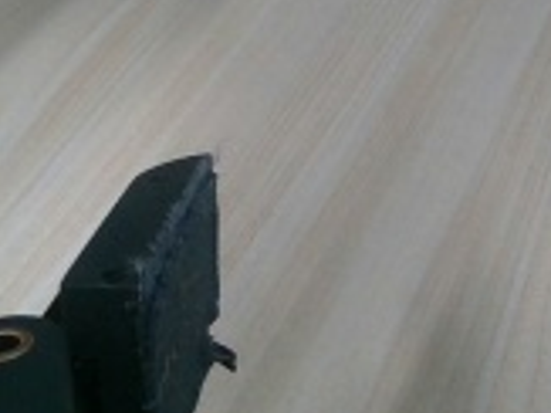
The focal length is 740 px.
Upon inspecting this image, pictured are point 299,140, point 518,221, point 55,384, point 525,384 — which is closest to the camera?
point 55,384

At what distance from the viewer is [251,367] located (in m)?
0.166

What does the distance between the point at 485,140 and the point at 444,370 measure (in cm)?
6.6

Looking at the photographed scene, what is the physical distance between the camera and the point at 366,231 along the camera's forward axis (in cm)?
18.2

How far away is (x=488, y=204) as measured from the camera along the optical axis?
0.601 ft

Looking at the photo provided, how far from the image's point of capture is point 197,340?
94 mm

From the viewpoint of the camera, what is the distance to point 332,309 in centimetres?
17.2

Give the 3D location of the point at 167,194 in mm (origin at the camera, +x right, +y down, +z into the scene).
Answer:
(-13, -2, 91)

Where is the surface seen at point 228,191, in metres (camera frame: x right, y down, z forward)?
(-0.012, -0.004, 0.192)

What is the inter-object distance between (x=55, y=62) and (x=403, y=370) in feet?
0.451

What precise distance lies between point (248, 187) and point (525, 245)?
2.81 inches

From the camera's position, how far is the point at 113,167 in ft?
0.655

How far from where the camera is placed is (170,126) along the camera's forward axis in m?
0.206

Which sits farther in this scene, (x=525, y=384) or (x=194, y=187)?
(x=525, y=384)

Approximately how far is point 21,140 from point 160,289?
14.6 centimetres

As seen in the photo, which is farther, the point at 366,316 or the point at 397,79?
the point at 397,79

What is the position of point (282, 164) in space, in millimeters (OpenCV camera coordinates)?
(2, -11, 195)

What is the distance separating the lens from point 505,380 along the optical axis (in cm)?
15.9

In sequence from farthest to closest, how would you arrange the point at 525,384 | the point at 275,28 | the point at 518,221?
the point at 275,28, the point at 518,221, the point at 525,384

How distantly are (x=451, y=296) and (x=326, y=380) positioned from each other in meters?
0.035

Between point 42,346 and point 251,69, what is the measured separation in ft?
0.508

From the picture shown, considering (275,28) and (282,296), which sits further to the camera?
(275,28)

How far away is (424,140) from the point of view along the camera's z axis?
0.196 metres
